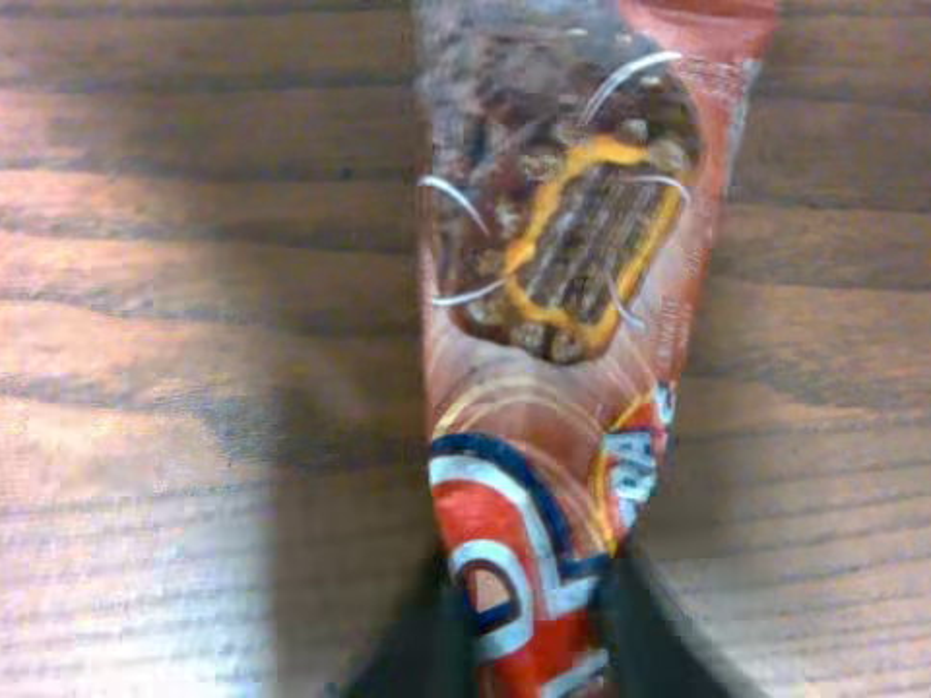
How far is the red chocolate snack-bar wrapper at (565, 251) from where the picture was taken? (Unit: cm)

7.7

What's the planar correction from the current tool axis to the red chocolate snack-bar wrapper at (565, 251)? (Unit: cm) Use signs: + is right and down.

(0.6, -5.0)

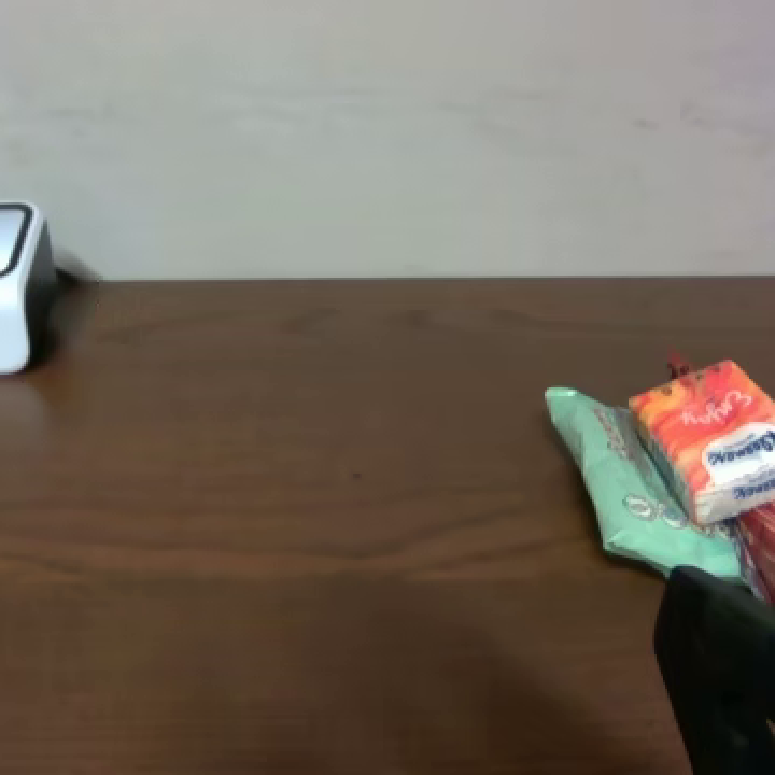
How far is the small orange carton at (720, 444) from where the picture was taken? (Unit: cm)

31.3

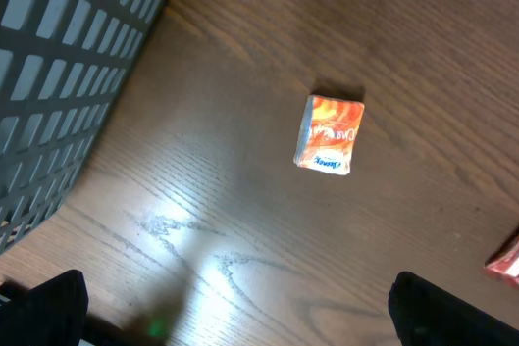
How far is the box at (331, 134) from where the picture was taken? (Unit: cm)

31.8

